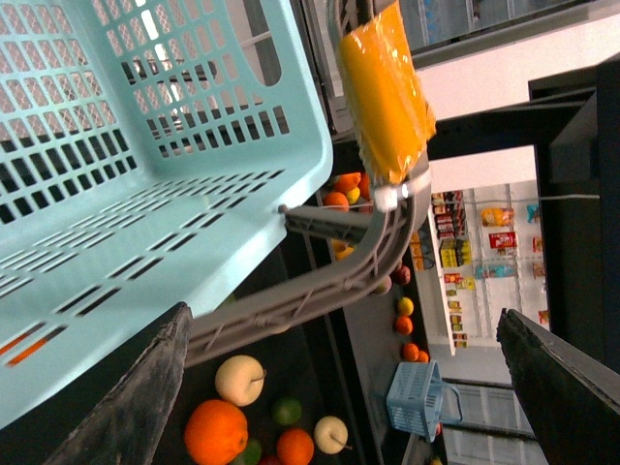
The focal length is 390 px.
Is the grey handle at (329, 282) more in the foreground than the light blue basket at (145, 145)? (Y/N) Y.
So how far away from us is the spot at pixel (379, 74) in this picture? Approx. 4.7 inches.
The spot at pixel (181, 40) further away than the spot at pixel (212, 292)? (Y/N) Y.
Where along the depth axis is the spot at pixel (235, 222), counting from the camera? Approx. 9.6 inches.
